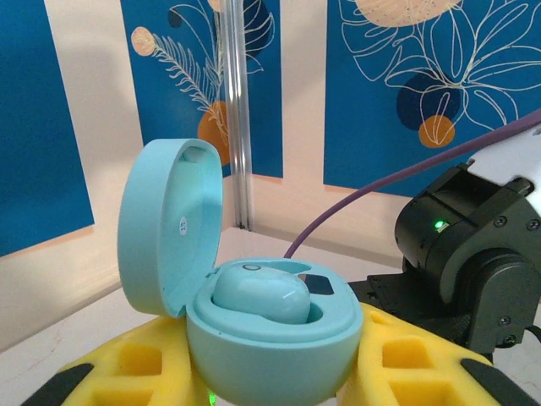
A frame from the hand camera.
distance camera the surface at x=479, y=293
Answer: 0.161 m
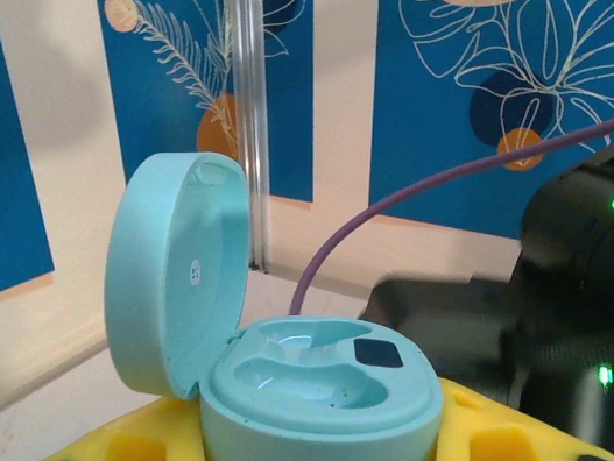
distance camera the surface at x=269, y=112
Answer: 0.841 m
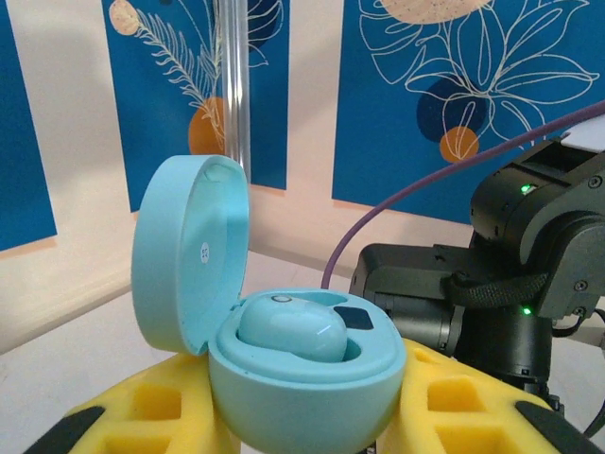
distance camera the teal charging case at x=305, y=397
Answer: 0.058 m
